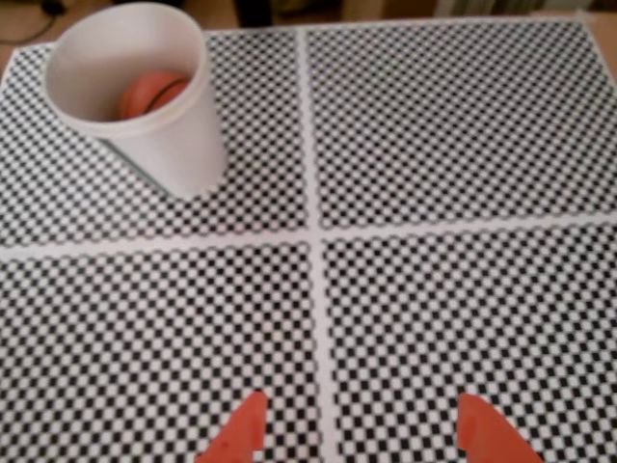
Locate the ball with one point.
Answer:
(150, 95)

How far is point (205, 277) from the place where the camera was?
0.23m

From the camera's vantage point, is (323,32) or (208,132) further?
(323,32)

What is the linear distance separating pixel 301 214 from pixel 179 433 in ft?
0.53

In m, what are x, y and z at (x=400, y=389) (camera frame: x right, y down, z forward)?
(0.059, 0.096, 0.211)

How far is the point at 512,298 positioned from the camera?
22.5 centimetres

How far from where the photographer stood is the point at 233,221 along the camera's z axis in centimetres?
23.8

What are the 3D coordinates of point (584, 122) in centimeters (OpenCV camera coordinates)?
(22.1, -9.1, 26.3)

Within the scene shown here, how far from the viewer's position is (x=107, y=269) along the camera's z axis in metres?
0.23

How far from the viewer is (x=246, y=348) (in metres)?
0.22

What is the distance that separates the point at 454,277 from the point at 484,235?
0.127 ft

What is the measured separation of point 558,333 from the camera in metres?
0.22

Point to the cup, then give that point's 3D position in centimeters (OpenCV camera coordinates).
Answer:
(178, 145), at (-7.2, -5.1, 18.8)

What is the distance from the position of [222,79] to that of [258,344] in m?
0.20

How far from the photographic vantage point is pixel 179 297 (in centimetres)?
22.5

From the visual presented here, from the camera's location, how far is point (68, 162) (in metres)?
0.24

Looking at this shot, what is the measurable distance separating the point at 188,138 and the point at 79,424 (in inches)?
7.53

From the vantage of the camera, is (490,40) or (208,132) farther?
(490,40)
